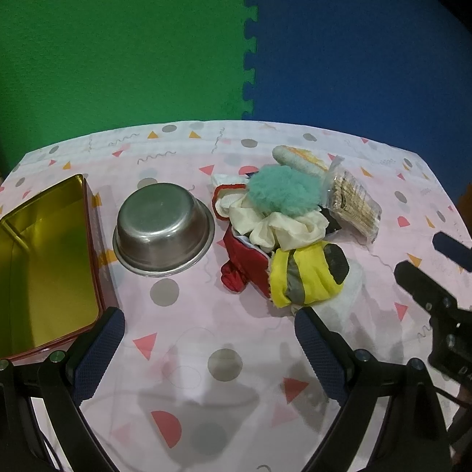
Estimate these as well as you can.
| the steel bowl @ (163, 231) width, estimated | 11.2 centimetres. |
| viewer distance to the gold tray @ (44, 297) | 22.6 centimetres. |
